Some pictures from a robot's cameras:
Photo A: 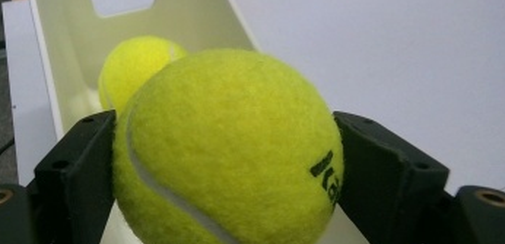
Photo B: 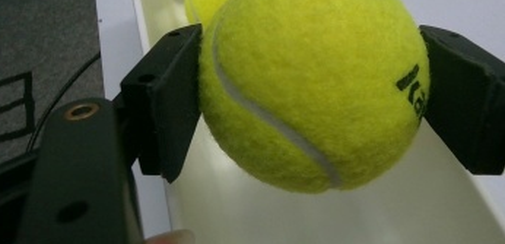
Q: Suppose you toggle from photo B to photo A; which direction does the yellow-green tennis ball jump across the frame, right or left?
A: left
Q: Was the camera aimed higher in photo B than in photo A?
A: no
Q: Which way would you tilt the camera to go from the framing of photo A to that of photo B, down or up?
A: down
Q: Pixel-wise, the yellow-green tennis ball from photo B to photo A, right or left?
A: left
